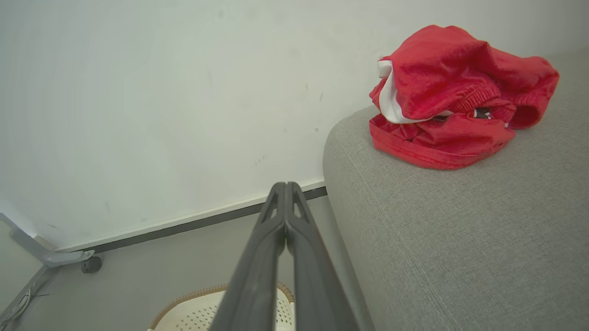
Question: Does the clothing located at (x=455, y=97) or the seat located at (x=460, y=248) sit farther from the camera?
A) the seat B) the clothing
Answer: B

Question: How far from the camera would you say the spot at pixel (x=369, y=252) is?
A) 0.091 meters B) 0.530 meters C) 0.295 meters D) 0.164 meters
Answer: C

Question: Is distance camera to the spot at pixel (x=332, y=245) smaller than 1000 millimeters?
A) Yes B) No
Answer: A

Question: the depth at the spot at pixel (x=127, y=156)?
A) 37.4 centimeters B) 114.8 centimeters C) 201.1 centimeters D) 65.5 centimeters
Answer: D

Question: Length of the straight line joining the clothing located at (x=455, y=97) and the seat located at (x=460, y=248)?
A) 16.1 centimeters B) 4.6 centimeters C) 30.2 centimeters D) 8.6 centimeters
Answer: A

